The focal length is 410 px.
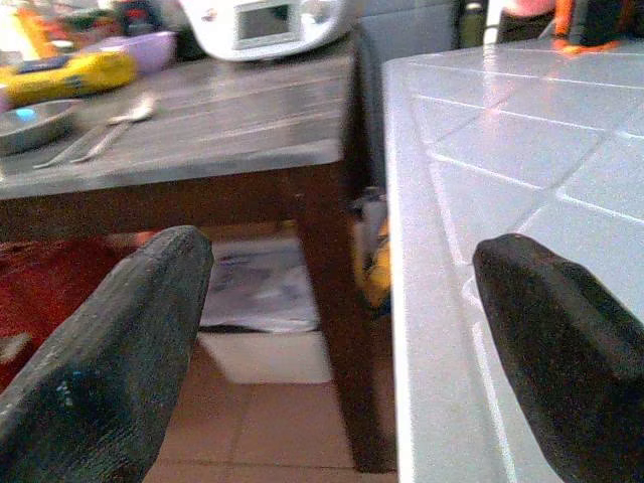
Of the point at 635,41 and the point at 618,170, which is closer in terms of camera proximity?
the point at 618,170

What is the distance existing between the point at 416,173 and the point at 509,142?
87 millimetres

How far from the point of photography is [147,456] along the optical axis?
67 millimetres

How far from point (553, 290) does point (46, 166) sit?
53.4 centimetres

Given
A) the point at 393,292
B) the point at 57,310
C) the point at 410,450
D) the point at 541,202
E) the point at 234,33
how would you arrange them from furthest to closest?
the point at 57,310 > the point at 234,33 > the point at 541,202 > the point at 393,292 > the point at 410,450

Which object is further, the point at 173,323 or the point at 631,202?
the point at 631,202

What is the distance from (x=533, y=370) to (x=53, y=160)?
1.770ft

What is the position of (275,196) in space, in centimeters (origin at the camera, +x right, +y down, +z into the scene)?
(-4.8, -4.1, 43.7)

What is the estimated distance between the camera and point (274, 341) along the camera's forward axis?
91.0cm

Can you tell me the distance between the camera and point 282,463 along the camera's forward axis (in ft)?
2.839

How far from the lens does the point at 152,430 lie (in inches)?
2.71

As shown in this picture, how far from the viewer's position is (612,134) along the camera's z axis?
306mm

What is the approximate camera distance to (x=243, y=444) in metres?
0.913

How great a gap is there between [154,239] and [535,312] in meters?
0.078

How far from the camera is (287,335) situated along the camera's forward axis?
88.8 cm

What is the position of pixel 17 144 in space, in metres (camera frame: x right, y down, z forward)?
(-0.387, -0.116, 0.518)

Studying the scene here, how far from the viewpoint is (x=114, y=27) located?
3.072ft

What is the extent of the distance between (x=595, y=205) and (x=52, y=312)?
3.161ft

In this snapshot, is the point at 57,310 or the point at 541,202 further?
the point at 57,310

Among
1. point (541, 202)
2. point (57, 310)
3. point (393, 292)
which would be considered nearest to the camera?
point (393, 292)

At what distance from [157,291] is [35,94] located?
2.948ft

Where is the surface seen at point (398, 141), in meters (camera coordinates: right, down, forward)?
(0.072, -0.085, 0.368)

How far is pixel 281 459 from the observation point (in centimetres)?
87.3
